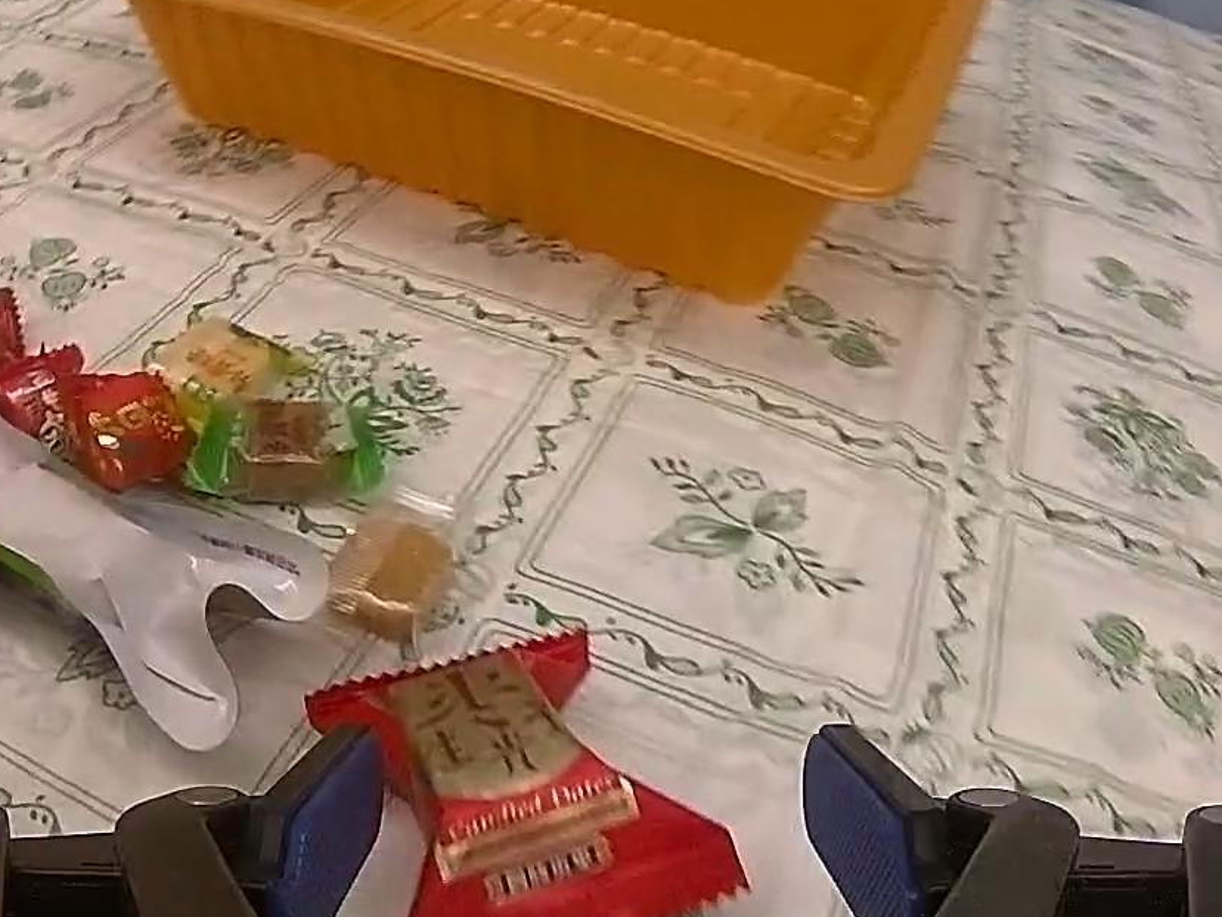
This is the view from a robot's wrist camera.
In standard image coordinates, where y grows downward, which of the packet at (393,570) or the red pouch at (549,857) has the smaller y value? the packet
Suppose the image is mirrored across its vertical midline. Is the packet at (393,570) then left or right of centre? right
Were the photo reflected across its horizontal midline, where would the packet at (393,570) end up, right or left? left
